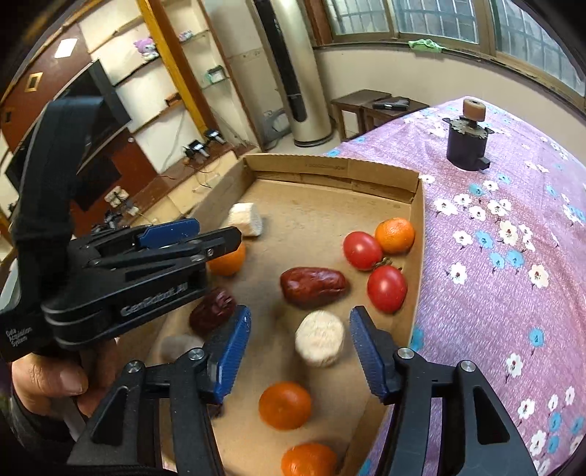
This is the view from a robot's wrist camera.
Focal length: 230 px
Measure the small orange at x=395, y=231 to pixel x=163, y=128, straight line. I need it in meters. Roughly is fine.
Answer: 2.00 meters
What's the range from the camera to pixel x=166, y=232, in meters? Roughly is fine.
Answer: 0.16 meters
